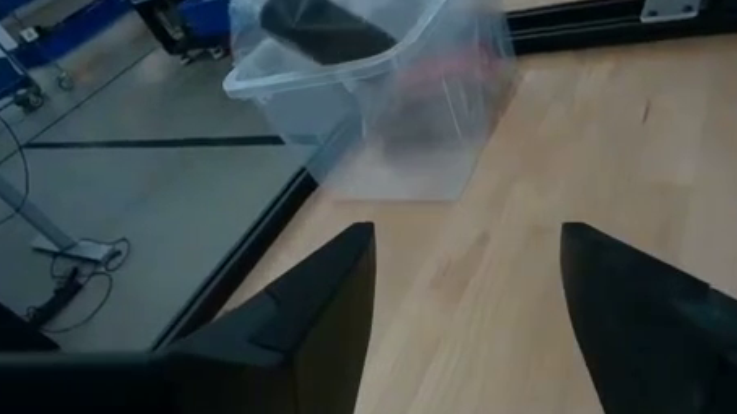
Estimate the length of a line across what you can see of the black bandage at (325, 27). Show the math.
Actual size ~ 4.4 cm
Edges: (307, 55), (340, 6)
Apparent size = sqrt((340 - 307)**2 + (55 - 6)**2) = 59 px
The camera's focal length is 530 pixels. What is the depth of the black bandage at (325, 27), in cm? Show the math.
Distance from the camera = focal length * actual size / apparent size = 530 * 4.4 / 59 = 39.5 cm
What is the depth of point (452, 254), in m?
0.397
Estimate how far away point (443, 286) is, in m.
0.376
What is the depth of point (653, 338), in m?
0.072
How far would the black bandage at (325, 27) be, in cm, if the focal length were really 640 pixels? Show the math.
Distance from the camera = focal length * actual size / apparent size = 640 * 4.4 / 59 = 47.7 cm
